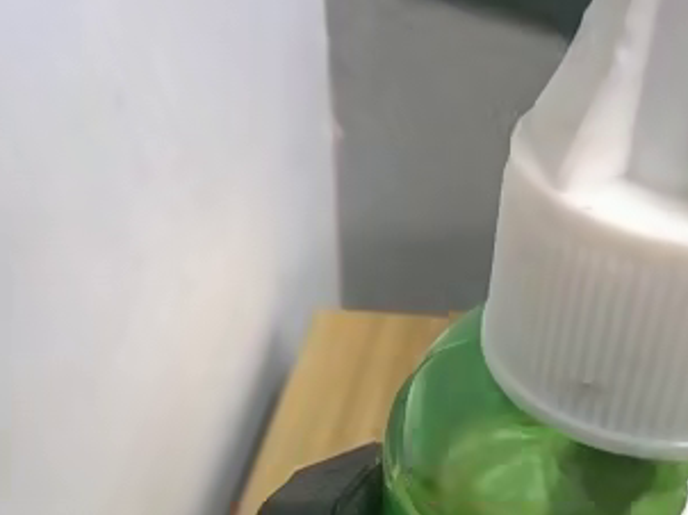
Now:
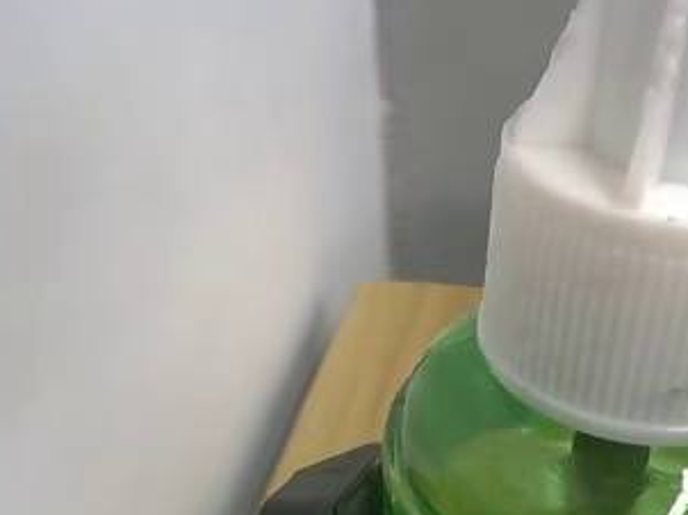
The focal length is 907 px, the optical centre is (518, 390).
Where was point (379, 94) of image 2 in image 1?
[333, 121]
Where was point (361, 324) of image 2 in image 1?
[320, 355]
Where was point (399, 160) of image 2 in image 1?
[354, 185]
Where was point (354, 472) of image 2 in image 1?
on the gripper
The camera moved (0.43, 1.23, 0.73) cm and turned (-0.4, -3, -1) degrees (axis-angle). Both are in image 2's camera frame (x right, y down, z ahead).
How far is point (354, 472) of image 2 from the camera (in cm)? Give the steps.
Match in image 1: it moves with the camera, so can't triangulate
Estimated depth ≈ 8.0 cm
